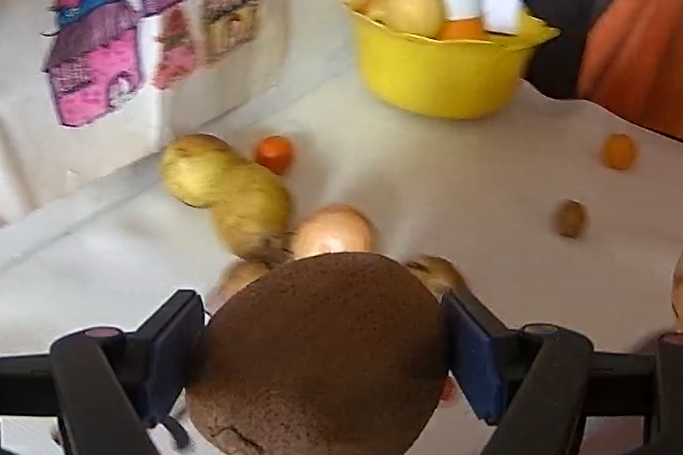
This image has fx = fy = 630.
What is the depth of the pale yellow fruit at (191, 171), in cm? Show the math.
Real size ≈ 5.0 cm
Edge pixels: (174, 197), (215, 137)
Apparent size = √((215 - 174)² + (197 - 137)²) = 73 px
Distance from the camera = focal length · real size / apparent size = 630 · 5.0 / 73 = 43.2 cm
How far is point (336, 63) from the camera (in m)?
0.68
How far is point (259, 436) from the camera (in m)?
0.11
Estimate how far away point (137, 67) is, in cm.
41.2
